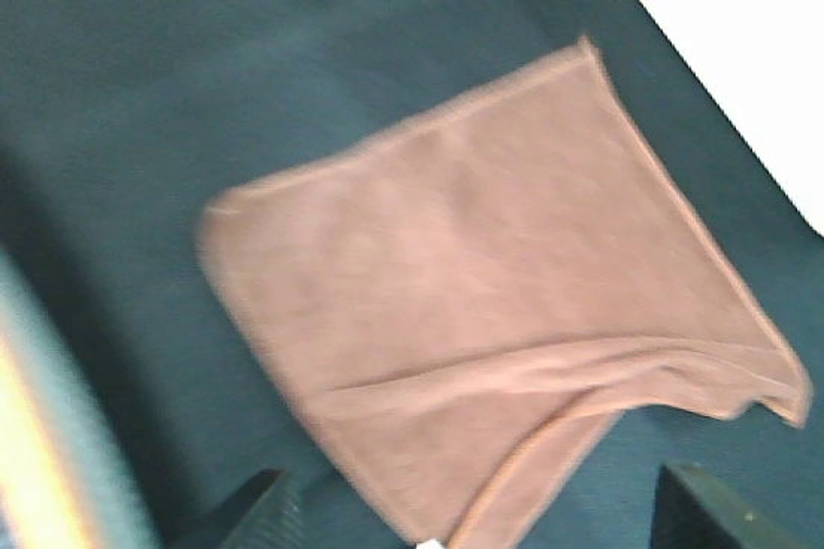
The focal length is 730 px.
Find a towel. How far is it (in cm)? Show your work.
Pixel: (478, 299)
Edges: (298, 419), (695, 214)
Span in pixels = sqrt((695 - 298)^2 + (419 - 214)^2) = 447 px
True span ≈ 32.4 cm
Depth = focal length * true span / span in pixels = 730 * 32.4 / 447 = 52.9 cm
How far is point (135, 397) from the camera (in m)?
0.458
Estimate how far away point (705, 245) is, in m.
0.553
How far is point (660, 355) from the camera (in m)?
0.517
